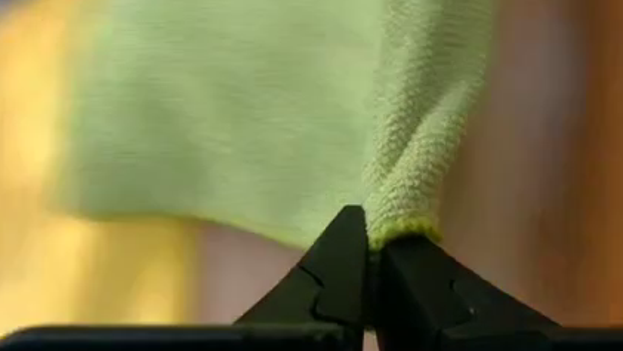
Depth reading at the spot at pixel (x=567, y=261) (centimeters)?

18.1

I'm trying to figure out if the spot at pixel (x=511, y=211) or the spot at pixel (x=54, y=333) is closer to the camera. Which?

spot at pixel (x=54, y=333)

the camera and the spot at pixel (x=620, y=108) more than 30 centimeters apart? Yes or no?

No.

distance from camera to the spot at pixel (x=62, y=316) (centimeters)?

23.9

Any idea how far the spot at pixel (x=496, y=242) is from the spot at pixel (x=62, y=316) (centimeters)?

20.5

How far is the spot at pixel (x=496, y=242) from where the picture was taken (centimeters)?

19.1

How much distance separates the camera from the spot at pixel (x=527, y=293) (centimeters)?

18.5

